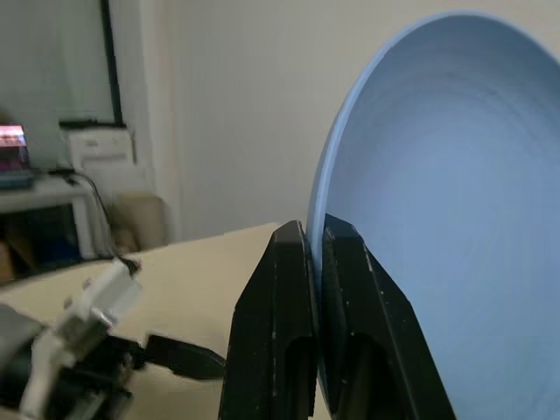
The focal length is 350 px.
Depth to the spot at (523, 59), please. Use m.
0.144
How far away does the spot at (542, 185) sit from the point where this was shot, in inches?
6.3
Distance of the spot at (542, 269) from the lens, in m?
0.154
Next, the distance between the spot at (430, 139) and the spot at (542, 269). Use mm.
83
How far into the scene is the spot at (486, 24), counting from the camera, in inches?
5.0
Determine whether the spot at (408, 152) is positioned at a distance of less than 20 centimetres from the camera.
Yes
